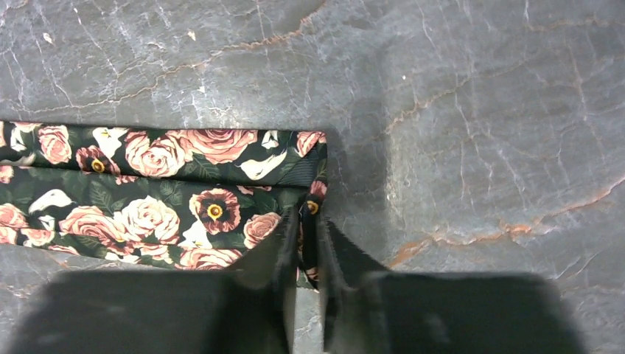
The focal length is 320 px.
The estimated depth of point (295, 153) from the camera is 14 cm.
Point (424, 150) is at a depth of 14 cm.
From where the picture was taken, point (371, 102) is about 14 cm away.
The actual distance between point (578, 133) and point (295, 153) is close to 12 cm.
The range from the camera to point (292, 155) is 14 cm.
